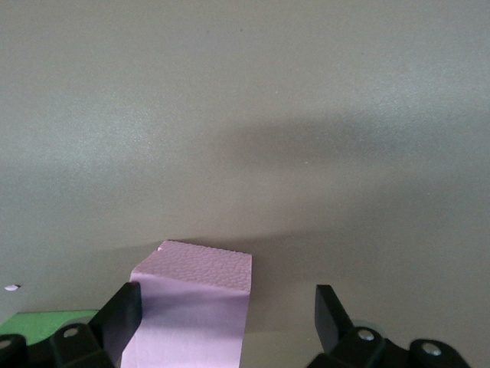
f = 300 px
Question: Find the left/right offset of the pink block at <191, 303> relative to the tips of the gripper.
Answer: 17 millimeters to the left.

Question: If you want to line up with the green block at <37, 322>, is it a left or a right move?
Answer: Left.

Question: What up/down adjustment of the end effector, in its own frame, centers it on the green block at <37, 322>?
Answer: 28 millimeters down.

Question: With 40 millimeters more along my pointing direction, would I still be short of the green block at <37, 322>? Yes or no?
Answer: No.

